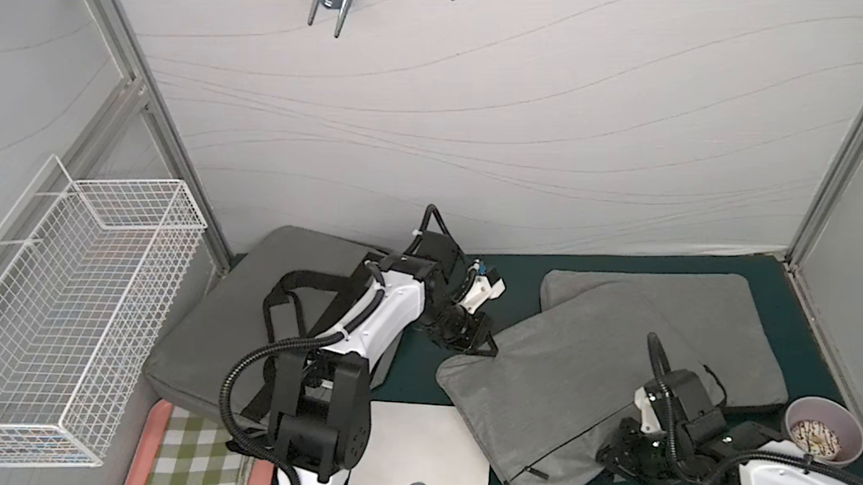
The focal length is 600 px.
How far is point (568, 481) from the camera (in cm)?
85.1
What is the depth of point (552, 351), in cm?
101.3
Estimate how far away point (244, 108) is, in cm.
99.9
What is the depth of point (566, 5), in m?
0.872
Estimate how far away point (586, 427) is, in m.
0.894
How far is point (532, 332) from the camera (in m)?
1.025
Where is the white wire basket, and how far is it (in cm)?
(38, 352), 69.7 cm
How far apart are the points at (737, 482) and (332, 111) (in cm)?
82.7
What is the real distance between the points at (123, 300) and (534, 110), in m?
0.670
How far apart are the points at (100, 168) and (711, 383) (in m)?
0.964
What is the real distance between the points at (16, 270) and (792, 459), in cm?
85.8
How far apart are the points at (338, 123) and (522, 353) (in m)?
0.503
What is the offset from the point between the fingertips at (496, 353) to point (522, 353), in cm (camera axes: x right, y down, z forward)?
4.4, 0.0, -0.3
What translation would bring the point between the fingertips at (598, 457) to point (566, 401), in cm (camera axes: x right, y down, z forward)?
-3.7, -7.0, 7.8
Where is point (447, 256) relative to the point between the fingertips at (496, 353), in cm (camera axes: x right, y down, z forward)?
-7.3, -15.2, -11.1
